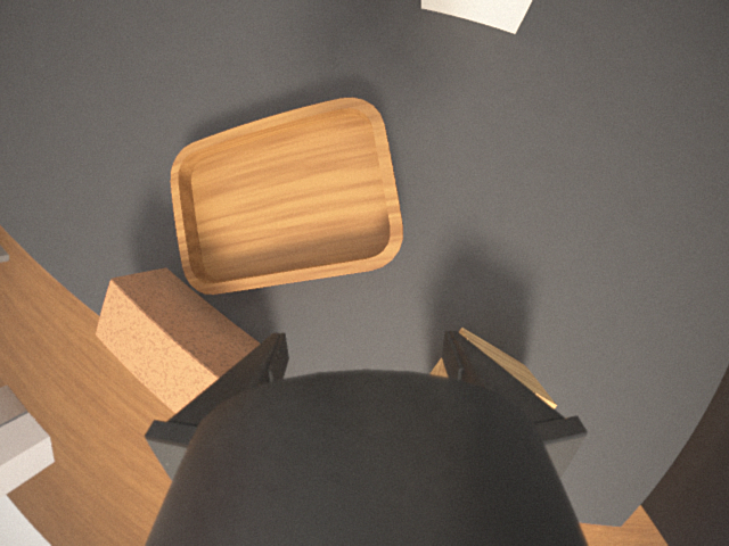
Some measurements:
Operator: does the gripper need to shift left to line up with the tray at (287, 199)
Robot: yes
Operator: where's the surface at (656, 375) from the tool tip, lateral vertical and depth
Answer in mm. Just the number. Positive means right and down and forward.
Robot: (+228, +85, +57)
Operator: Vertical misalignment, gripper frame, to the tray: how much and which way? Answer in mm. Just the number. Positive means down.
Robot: -22
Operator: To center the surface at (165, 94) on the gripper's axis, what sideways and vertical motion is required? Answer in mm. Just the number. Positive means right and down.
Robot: (-155, -106)
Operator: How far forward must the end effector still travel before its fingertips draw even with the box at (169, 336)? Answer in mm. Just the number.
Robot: 56
